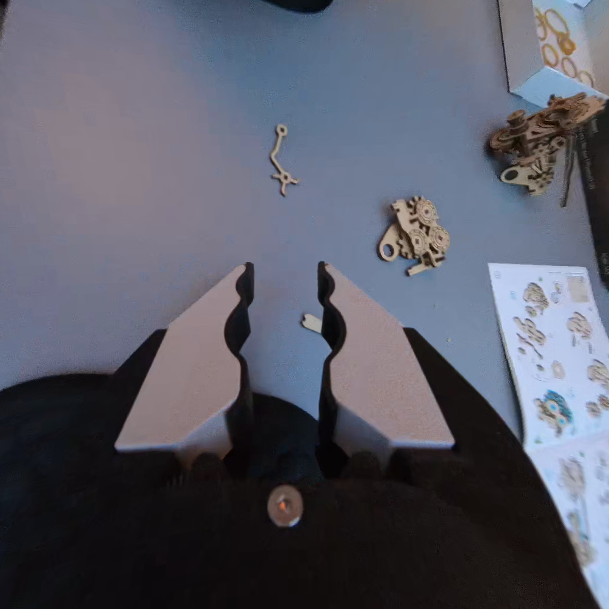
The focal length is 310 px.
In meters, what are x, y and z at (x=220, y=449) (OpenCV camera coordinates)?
(-0.020, 0.034, 0.072)

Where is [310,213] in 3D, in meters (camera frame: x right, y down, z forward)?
(0.003, -0.063, 0.207)

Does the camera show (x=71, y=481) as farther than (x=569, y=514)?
No

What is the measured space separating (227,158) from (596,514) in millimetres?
402

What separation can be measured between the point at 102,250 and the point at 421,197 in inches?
8.67

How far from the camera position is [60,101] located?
0.15 m

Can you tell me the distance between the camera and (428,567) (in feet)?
0.15

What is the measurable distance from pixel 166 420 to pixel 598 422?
371 millimetres

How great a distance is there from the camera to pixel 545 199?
317 millimetres

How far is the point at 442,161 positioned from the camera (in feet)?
0.87

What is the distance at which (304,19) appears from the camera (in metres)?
0.22

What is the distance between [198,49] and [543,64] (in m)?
0.31

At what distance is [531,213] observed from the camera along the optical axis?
0.998ft

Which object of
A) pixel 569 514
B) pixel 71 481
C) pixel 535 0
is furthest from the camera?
pixel 535 0

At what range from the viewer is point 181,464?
6.4 cm

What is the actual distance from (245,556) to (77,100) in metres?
0.22

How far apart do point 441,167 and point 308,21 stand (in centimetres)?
15.5

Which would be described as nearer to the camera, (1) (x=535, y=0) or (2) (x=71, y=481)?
(2) (x=71, y=481)

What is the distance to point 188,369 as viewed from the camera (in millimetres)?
80

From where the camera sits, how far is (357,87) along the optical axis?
23.7cm

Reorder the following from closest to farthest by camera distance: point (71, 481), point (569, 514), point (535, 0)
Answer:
1. point (71, 481)
2. point (569, 514)
3. point (535, 0)

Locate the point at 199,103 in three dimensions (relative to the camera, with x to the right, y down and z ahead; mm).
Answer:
(-66, -127, 183)
